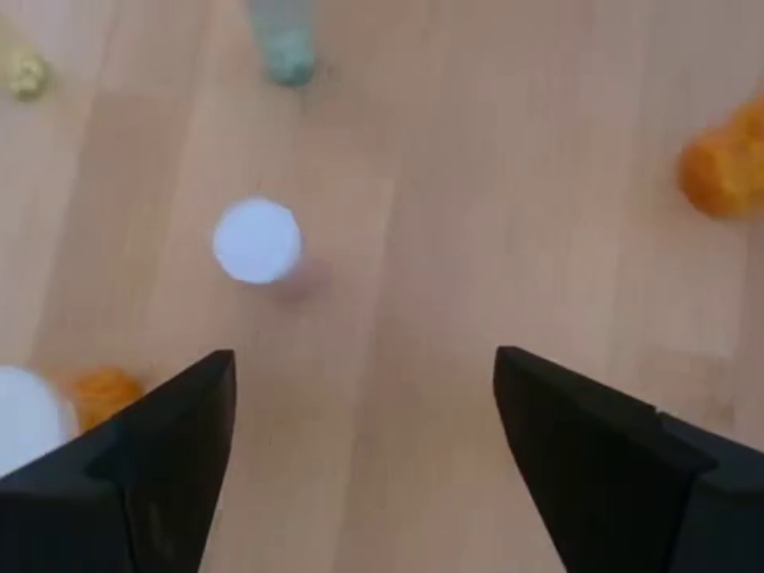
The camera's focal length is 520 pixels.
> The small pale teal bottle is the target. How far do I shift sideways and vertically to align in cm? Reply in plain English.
2.8 centimeters to the left and 7.4 centimeters up to line up with the small pale teal bottle.
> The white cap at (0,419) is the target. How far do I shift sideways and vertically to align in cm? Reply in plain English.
10.7 centimeters to the left and 3.5 centimeters down to line up with the white cap at (0,419).
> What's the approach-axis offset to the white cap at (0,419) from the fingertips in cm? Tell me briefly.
About 3.3 centimeters.
